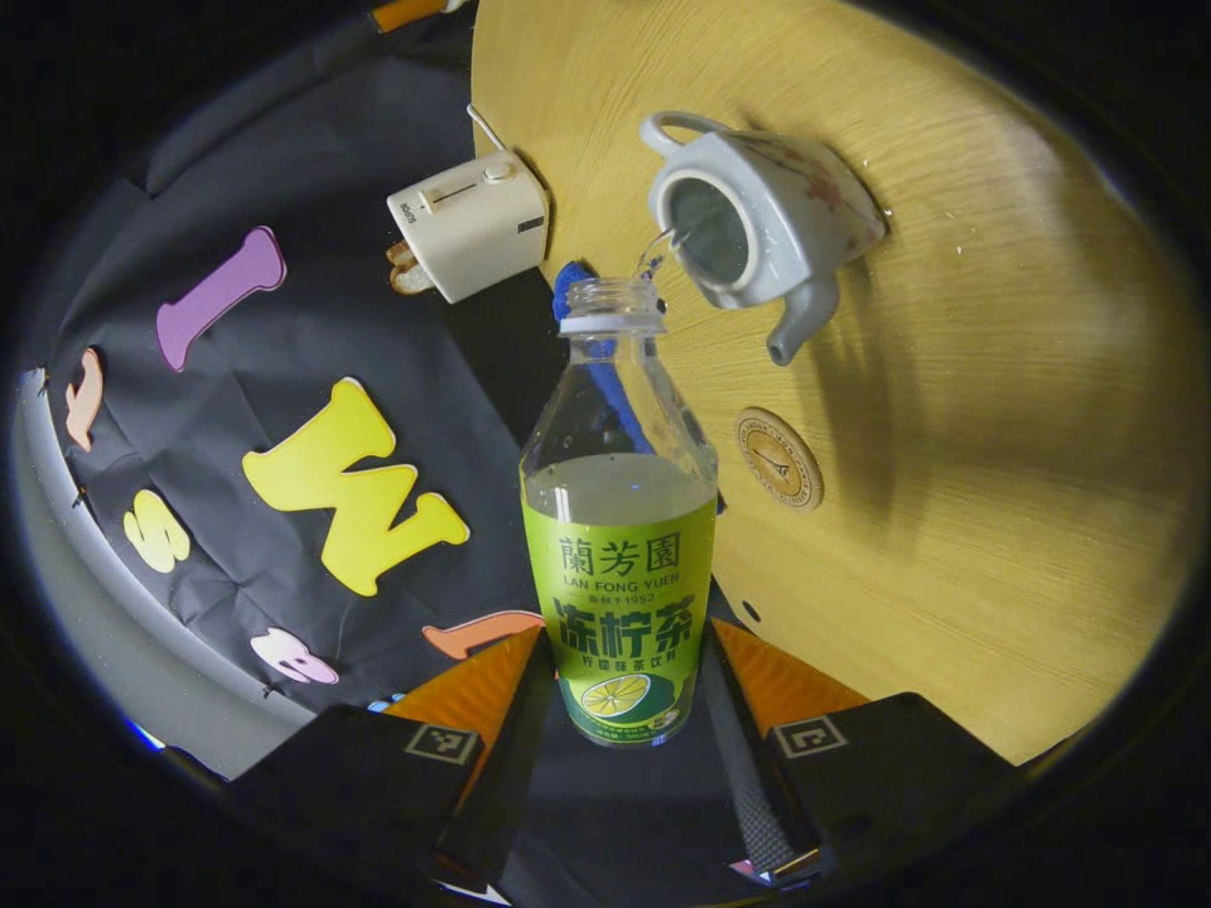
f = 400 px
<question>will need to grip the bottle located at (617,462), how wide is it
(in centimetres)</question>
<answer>5 centimetres</answer>
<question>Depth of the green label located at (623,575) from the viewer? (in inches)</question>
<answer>4 inches</answer>
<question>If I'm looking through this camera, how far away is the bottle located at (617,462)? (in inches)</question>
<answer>4 inches</answer>
